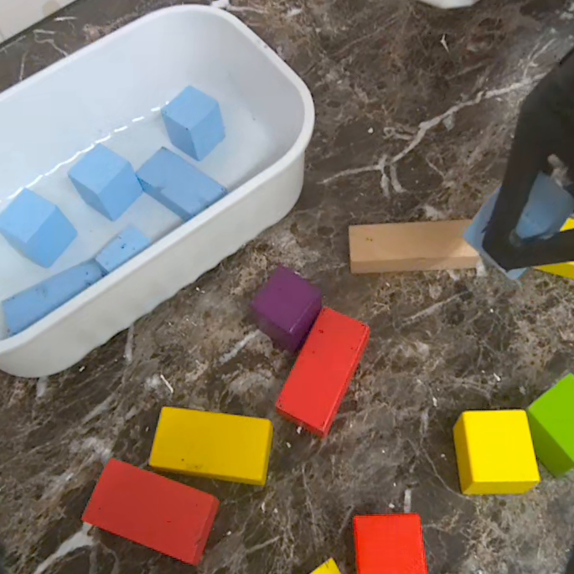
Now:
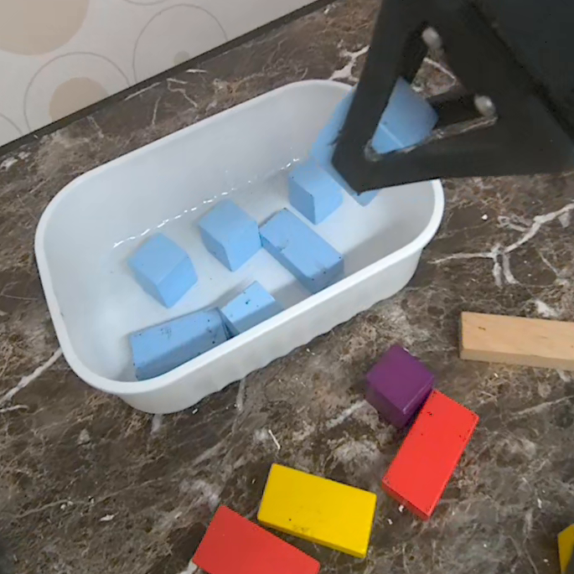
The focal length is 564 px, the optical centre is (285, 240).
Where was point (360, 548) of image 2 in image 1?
[259, 476]
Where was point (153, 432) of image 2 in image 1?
[39, 397]
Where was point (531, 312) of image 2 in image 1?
[419, 217]
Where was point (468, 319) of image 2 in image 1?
[356, 233]
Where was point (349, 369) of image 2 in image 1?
[241, 301]
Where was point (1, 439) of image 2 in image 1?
out of view
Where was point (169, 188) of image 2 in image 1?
[35, 142]
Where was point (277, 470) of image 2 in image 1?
[168, 413]
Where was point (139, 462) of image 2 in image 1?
[25, 430]
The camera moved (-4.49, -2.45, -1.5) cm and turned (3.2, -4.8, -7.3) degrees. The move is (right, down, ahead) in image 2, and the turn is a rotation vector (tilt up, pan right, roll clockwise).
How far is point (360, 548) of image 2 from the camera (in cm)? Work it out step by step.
Same point in image 1: (259, 476)
Lens distortion: small, but non-square pixels can throw off triangulation
Depth ≈ 28.9 cm
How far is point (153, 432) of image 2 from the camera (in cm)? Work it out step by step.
Same point in image 1: (39, 397)
Lens distortion: small, but non-square pixels can throw off triangulation
Depth ≈ 34.7 cm
